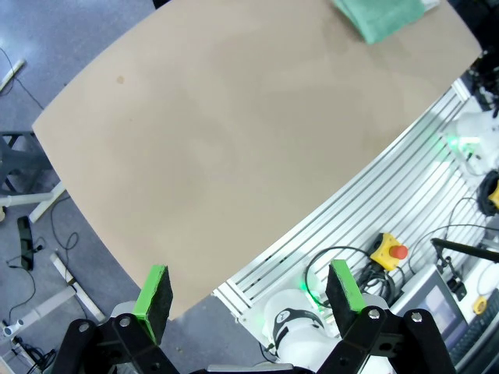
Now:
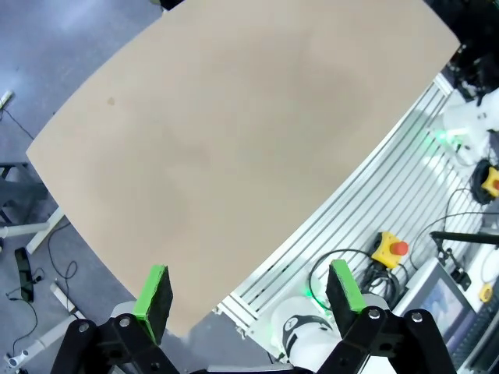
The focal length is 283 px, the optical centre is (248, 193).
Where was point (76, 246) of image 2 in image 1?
[79, 218]
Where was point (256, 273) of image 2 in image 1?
[254, 262]
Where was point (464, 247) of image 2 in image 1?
[463, 257]
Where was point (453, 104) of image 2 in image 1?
[469, 111]
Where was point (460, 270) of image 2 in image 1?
[457, 280]
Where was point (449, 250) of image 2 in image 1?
[448, 258]
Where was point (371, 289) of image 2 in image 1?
[366, 288]
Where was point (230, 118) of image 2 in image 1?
[240, 105]
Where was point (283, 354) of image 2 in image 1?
[272, 344]
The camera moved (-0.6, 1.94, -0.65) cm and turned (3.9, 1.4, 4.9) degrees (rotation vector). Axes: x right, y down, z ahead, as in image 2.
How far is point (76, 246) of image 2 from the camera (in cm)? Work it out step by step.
Same point in image 1: (79, 218)
Lens distortion: too large to triangulate
Depth by eye ≈ 139.5 cm
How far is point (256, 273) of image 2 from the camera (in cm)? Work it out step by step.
Same point in image 1: (254, 262)
Lens distortion: small
Without the rotation = (254, 262) rotated by (-3.9, -1.4, -4.9) degrees = (254, 282)
Parallax in y = 282 − 273 = 9 px, too small to triangulate
Depth by eye ≈ 72.2 cm
